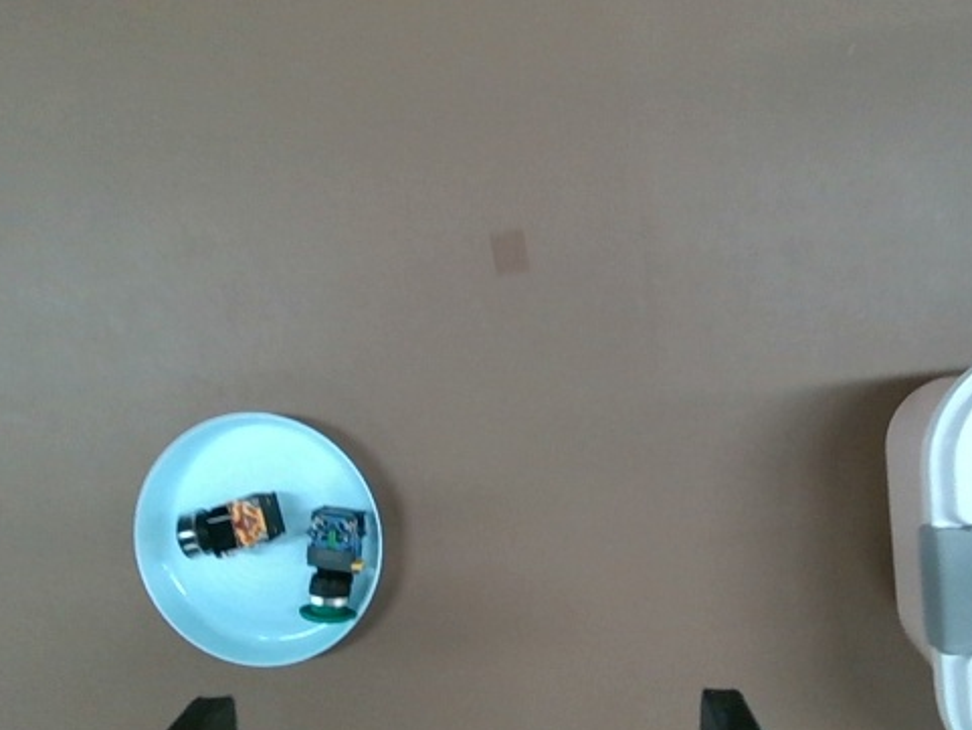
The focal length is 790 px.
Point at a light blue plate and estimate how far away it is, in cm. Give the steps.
Pixel: (237, 603)
Edges: (257, 413), (257, 666)
Size in the image = 666 - 413 = 253 px
Physical size ≈ 18.4 cm
Depth = focal length × physical size / size in the image = 790 × 18.4 / 253 = 57.5 cm
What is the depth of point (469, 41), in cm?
53.7
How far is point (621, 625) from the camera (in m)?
0.558
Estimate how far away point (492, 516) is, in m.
0.561
